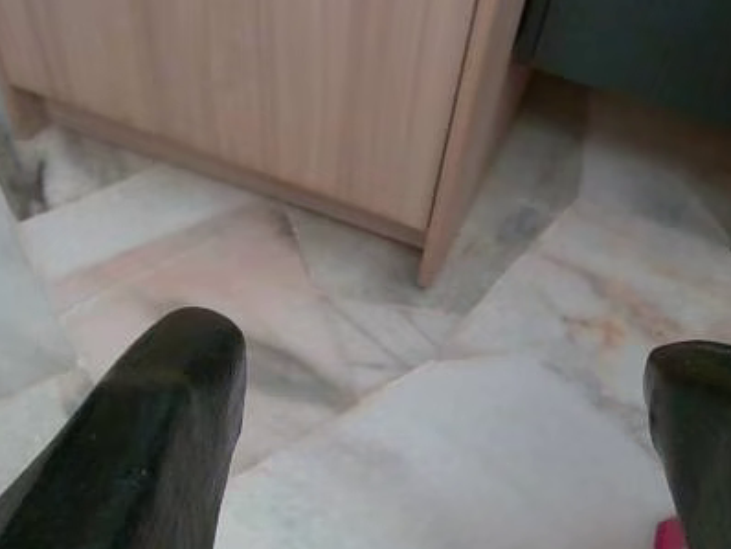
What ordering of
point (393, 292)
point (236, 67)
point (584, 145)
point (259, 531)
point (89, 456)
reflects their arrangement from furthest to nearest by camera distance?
1. point (584, 145)
2. point (393, 292)
3. point (236, 67)
4. point (259, 531)
5. point (89, 456)

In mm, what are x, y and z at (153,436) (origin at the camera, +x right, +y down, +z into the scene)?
(-20, 15, 69)

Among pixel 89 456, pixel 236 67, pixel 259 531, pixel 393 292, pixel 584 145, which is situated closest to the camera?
pixel 89 456

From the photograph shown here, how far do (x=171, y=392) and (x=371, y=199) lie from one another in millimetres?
747

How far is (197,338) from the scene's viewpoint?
0.09 meters

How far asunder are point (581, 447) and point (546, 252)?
0.28 metres

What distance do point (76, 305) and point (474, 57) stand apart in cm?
49.4

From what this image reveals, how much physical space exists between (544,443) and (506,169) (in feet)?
1.41

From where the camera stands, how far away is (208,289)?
852 mm

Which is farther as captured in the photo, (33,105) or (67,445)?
(33,105)

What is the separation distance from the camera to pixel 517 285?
902mm

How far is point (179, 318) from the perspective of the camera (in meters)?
0.10

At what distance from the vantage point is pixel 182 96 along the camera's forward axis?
0.82 metres

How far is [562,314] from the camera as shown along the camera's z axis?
87.7 centimetres

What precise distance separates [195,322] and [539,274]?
0.85 metres

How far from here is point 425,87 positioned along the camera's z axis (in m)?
0.69

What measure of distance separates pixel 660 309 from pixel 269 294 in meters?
0.47

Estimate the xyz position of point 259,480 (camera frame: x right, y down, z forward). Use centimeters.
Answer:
(-10.1, 19.7, 70.7)

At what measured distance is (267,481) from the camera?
27.78 inches

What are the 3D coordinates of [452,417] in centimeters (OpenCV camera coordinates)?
(9.1, 15.1, 77.2)

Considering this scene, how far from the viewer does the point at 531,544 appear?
0.69 metres

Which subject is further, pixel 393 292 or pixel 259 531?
pixel 393 292

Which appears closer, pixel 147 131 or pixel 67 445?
pixel 67 445
